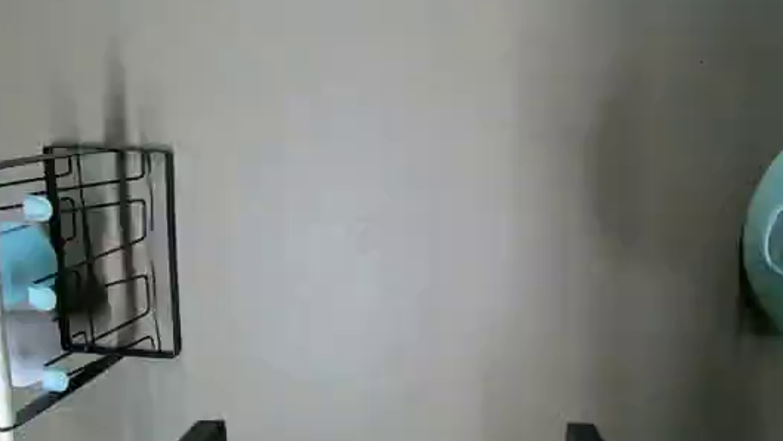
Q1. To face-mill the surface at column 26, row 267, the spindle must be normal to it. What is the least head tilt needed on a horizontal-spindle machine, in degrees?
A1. 10

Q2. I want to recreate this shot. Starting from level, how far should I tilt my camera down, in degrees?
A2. 79

